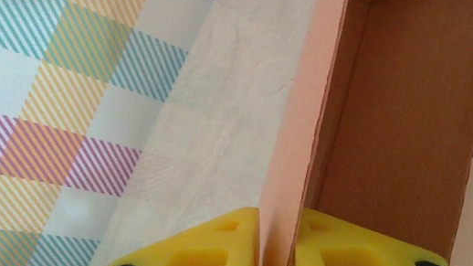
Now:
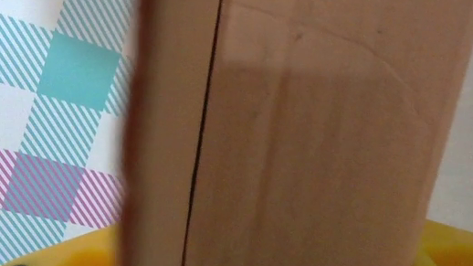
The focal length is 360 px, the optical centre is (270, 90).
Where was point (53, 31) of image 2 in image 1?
out of view
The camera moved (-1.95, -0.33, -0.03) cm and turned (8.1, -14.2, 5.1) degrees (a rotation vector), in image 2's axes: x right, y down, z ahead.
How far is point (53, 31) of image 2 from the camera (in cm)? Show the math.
Match in image 1: out of view, so can't triangulate
Depth ≈ 47.5 cm
